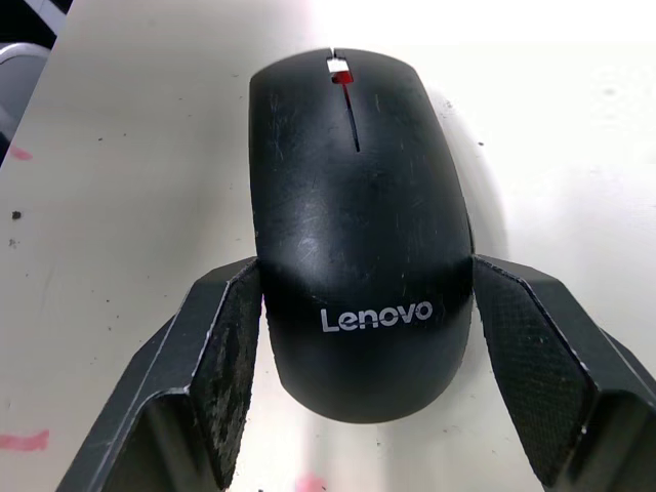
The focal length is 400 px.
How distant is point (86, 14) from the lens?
16.7cm

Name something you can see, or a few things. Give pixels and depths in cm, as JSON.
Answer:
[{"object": "mouse cover", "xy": [359, 278], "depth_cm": 8.7}]

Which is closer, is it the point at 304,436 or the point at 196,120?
the point at 304,436

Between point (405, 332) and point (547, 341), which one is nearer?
point (547, 341)

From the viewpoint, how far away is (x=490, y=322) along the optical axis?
88mm

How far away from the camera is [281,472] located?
108mm

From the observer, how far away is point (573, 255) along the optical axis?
0.13m

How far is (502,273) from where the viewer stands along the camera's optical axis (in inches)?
3.20

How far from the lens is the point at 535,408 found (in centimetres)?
6.7

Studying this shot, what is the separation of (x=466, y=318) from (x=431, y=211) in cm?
2.7

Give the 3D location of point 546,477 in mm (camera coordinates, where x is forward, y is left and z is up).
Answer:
(65, -36, -39)

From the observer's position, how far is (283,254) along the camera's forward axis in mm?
92

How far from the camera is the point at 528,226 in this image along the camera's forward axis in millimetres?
135

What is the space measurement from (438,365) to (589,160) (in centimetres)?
10.6

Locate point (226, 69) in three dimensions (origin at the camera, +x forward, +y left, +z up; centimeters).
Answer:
(15.7, 4.0, 6.8)

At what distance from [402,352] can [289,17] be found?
0.483 ft

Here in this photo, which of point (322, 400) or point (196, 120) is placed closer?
point (322, 400)

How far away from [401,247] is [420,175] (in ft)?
0.07
